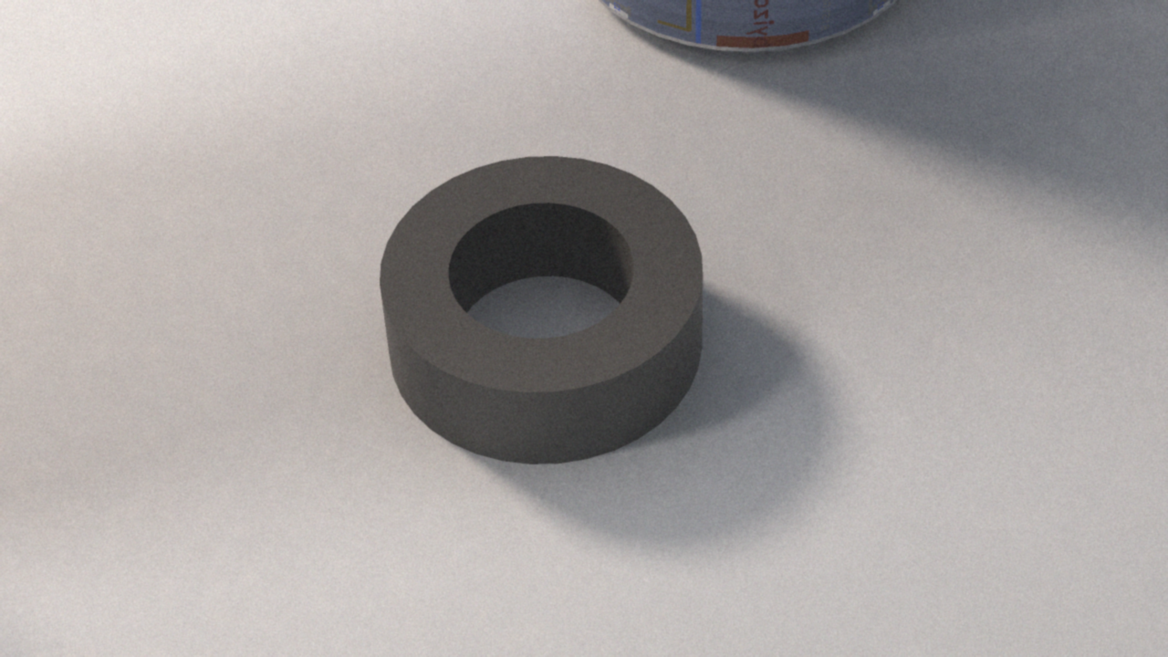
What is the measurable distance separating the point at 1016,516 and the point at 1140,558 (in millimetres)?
21

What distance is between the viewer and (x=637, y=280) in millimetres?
405

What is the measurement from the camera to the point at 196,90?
468 mm

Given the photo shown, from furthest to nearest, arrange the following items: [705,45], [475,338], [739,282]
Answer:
1. [705,45]
2. [739,282]
3. [475,338]

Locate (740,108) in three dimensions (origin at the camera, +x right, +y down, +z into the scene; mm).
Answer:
(30, -43, 461)

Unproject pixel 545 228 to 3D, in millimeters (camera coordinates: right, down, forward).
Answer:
(-7, -18, 423)

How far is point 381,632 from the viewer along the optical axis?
381 mm

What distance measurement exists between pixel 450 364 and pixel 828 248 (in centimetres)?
8.1

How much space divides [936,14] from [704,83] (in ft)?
0.168

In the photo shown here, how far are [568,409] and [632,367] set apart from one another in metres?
0.013

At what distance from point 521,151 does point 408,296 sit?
61 millimetres

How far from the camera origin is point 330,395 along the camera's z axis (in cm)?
41.5

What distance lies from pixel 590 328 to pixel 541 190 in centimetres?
3.4

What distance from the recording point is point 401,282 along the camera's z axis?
406 mm

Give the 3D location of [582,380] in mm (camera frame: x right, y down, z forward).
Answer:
(0, 9, 390)

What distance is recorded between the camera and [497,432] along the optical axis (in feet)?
1.307

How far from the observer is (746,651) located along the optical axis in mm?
377

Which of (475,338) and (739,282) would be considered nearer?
(475,338)

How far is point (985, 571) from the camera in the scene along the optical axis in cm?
38.6

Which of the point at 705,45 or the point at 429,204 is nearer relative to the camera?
the point at 429,204

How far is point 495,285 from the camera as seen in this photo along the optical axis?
430 millimetres

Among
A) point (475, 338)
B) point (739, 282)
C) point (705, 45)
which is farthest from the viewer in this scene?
point (705, 45)
